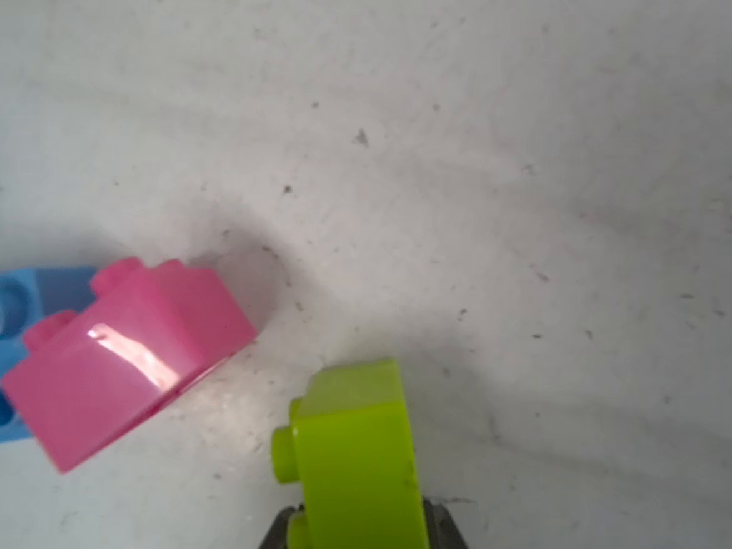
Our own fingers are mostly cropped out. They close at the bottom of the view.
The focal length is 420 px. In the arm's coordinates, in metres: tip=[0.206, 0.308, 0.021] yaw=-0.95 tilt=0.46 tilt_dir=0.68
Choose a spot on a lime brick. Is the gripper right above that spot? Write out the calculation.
Lime brick: at (359, 473)
Where the gripper would land: (367, 529)
Error right in the image ≈ -0.001 m
Error up in the image ≈ 0.022 m
Image right, in the arm's axes = (cos(yaw), sin(yaw)) = (cos(-0.95), sin(-0.95)) = (0.582, -0.813)
Image up, in the arm's axes = (-sin(yaw), cos(yaw)) = (0.813, 0.582)
Move = error right * image right + error up * image up = -0.001 * (0.582, -0.813) + 0.022 * (0.813, 0.582) = (0.017, 0.014) m
Target = tip + move = (0.206, 0.308) + (0.017, 0.014) = (0.223, 0.322) m
Distance to move = sqrt(0.017^2 + 0.014^2) = 0.022 m
Lined up (within 0.02 m)? 0.022 >= 0.02, so no
